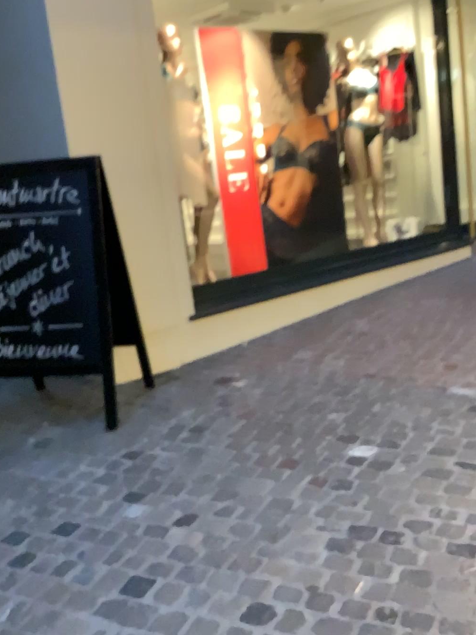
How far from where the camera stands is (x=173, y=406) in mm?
3717

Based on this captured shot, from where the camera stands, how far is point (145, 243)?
427 centimetres

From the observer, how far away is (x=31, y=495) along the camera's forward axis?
2.88 meters

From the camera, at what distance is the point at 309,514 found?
99.7 inches

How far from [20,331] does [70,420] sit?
0.48 m

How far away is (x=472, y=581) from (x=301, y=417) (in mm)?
1387

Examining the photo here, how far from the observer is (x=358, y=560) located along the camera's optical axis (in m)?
2.24

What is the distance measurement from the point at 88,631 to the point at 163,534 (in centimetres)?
49

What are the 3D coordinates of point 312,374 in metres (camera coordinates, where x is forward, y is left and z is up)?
(3.95, -0.39, -0.30)

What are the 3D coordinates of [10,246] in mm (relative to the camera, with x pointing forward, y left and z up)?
(3573, 1062, 331)

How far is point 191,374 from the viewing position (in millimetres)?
4233

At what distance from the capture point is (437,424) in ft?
10.3

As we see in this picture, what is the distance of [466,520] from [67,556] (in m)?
1.27

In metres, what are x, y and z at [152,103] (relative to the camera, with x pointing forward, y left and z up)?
(4.22, 0.47, 1.17)

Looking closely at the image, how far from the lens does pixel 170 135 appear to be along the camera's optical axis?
4.42m

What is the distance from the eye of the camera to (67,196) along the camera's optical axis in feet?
11.4

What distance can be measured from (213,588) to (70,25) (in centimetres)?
296
